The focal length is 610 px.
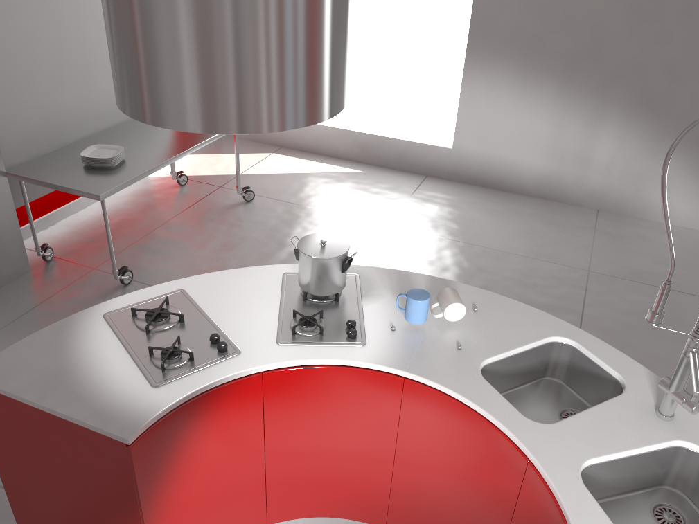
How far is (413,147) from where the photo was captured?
18.3 ft

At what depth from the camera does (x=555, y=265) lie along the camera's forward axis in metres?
4.34

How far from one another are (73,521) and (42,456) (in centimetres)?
29

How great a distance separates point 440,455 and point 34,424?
1.26 metres

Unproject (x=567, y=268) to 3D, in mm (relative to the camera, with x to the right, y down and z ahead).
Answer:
(1533, 44, 4318)

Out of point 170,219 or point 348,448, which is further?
point 170,219

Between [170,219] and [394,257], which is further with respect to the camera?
[170,219]

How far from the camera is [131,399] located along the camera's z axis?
5.86ft

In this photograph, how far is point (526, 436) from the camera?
5.69ft

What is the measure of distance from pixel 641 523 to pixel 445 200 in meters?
3.70

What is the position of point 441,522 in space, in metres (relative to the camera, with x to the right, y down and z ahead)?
(0.32, 0.91, 2.15)

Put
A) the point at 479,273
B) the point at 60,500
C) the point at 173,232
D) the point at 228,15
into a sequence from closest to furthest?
the point at 228,15 → the point at 60,500 → the point at 479,273 → the point at 173,232

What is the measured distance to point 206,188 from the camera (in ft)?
17.0

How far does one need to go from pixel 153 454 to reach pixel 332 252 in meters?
0.87

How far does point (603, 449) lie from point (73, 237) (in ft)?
12.5

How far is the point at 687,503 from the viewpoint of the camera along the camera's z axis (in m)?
1.79

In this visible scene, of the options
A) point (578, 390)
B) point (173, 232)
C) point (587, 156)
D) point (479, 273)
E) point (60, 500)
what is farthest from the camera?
point (587, 156)

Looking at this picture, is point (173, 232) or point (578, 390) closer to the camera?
point (578, 390)

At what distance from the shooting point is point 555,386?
7.21ft

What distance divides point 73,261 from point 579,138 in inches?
155

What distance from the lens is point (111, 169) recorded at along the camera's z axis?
3705 millimetres

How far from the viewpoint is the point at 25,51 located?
11.9ft

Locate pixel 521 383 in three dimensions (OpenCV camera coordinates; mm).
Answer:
(610, 430, 2181)
